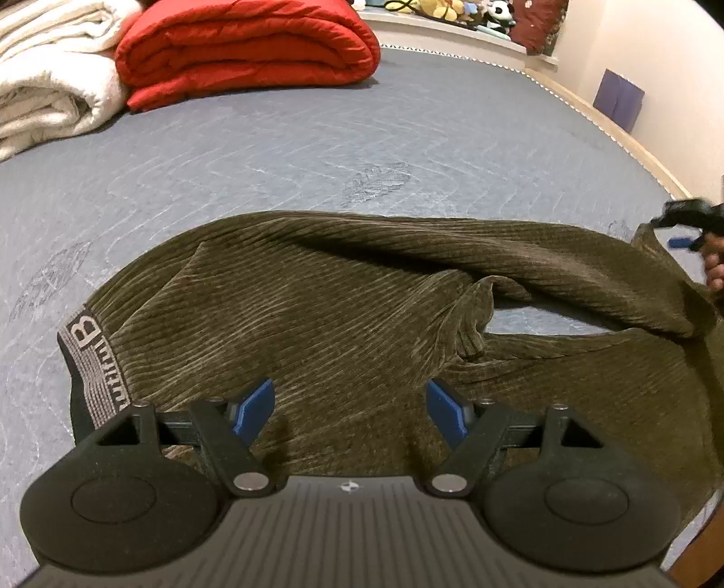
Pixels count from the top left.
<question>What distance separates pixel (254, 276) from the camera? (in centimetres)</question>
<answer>I'd say 26.8 centimetres.</answer>
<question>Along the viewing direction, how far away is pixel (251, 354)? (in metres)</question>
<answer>Roughly 0.219 metres.</answer>
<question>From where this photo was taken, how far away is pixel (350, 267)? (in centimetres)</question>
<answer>Depth: 28.5 centimetres.</answer>
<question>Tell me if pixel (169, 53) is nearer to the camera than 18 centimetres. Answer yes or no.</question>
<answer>no</answer>
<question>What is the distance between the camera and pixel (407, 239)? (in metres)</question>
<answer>About 0.281 metres from the camera.</answer>
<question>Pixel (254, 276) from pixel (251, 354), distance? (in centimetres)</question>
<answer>Estimated: 7.7 centimetres.</answer>
